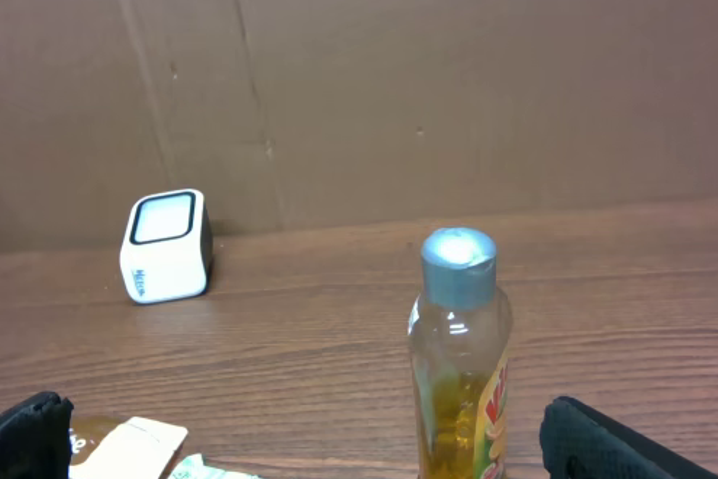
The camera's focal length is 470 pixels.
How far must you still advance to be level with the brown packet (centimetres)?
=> 15.6cm
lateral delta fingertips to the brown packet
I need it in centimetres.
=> Left: 13.0cm
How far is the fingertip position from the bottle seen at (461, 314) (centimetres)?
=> 11.8cm
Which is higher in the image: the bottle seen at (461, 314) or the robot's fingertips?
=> The bottle seen at (461, 314)
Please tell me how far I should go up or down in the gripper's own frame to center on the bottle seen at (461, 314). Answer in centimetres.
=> Down: 3.6cm
